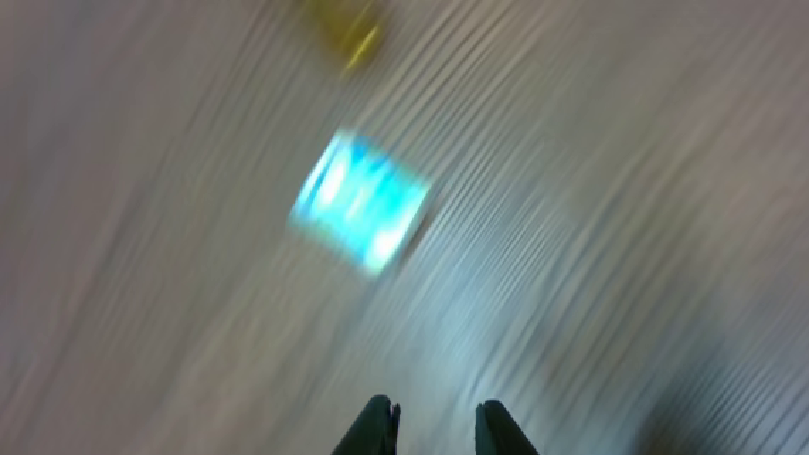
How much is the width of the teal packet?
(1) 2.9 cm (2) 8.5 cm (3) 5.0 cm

2

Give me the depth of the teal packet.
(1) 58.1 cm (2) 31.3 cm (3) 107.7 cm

2

